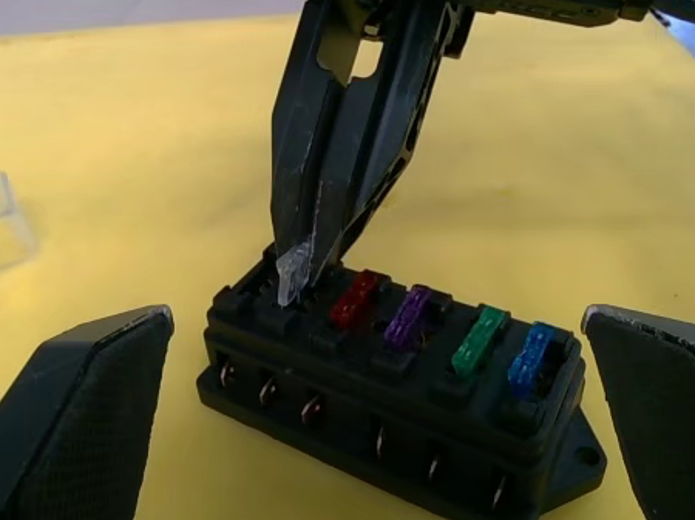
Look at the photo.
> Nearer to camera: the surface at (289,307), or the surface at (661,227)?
the surface at (289,307)
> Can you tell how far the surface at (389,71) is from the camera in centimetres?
14.5 cm
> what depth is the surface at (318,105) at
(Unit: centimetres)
14.8 cm
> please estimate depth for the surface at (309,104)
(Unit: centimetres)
14.9 cm
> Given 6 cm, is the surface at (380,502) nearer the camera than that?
no
